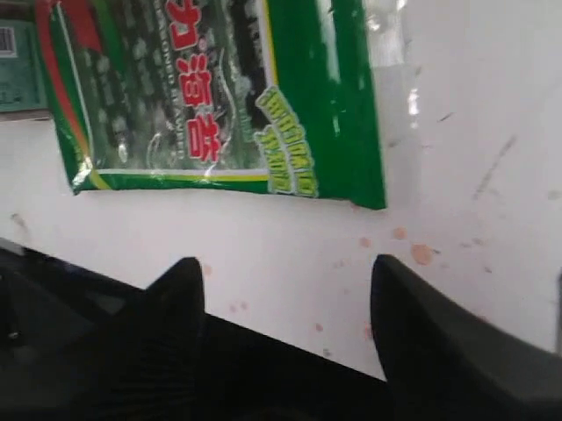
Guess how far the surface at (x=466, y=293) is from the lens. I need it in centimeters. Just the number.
21.0
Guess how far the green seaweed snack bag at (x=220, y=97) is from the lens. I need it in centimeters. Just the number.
22.7
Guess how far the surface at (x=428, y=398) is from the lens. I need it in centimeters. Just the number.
7.9
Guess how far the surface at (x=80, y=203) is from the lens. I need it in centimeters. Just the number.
39.7
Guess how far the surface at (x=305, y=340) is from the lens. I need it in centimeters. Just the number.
27.5
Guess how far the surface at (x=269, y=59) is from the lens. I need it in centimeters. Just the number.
20.2
